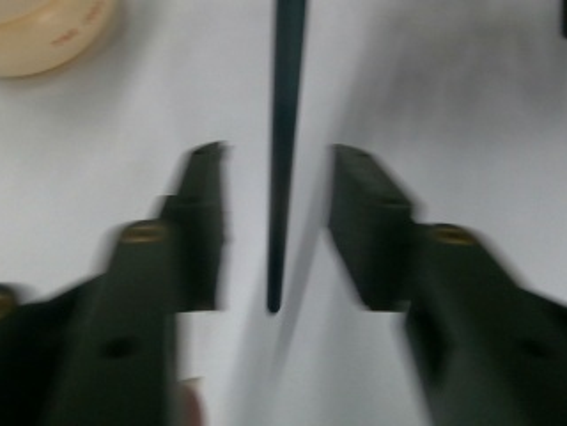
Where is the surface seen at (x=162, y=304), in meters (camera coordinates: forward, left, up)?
(0.062, 0.020, -0.015)

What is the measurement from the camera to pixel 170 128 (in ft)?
0.606

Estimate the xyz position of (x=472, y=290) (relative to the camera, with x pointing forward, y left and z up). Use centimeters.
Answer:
(6.8, -3.2, -1.3)

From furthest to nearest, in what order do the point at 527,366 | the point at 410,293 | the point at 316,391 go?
the point at 316,391 → the point at 410,293 → the point at 527,366

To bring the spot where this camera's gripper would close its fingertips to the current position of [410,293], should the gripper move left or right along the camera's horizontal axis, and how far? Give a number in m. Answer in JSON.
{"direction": "right", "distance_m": 0.030}

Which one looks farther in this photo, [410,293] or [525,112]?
[525,112]

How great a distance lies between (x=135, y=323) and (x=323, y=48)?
0.186 metres

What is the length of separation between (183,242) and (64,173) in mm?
123

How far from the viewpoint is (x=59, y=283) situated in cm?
16.0

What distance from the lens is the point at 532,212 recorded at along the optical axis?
18.9 centimetres

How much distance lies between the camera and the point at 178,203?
0.279 feet

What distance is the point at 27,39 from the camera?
0.161 metres

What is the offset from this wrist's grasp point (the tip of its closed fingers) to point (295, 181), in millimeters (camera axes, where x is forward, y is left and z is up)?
(75, -8, 10)

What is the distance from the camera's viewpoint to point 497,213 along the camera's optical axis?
187 mm

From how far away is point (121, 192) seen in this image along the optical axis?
0.173m

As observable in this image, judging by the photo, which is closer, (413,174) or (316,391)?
(316,391)

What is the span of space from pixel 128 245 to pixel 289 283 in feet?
0.336

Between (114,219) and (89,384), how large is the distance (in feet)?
0.438

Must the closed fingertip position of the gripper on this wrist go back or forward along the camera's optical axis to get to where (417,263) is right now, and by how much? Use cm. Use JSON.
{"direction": "back", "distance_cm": 2.7}

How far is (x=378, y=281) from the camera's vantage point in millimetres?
91

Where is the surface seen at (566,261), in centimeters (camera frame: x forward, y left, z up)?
(18.3, -12.7, -2.2)

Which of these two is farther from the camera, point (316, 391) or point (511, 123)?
point (511, 123)

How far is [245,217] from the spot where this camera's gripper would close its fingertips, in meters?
0.070

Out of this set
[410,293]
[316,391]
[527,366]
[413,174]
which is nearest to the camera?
[527,366]

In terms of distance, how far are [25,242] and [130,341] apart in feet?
0.466

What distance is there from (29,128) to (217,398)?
15.4 centimetres

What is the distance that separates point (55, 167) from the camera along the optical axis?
0.174 metres
